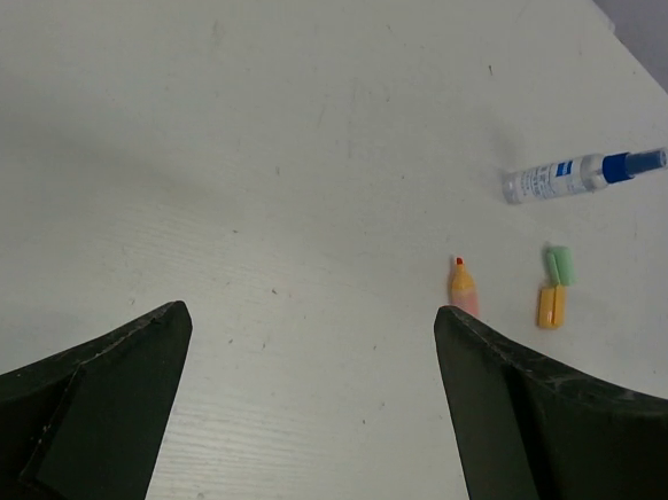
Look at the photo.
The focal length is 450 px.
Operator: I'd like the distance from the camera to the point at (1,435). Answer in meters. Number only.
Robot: 0.065
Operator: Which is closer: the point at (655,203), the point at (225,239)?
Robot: point at (225,239)
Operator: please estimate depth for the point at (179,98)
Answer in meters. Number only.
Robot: 0.271
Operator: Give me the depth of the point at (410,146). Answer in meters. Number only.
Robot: 0.372
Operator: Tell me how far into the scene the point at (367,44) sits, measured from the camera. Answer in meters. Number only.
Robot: 0.354
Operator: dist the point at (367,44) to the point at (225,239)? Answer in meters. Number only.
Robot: 0.194
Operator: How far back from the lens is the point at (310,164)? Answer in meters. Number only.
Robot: 0.319
